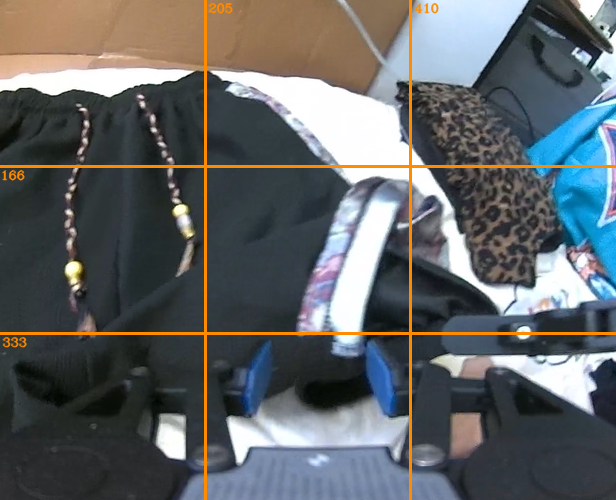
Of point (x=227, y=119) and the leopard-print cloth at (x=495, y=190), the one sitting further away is the leopard-print cloth at (x=495, y=190).
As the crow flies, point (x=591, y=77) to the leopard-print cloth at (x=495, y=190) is 26.2 inches.
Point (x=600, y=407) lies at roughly 11.8 inches from the camera.
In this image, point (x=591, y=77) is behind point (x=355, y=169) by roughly 9.1 inches.
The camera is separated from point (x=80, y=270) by 8.4 inches.
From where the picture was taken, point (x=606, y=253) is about 17.4 inches away.
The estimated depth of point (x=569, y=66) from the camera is 25.3 inches.
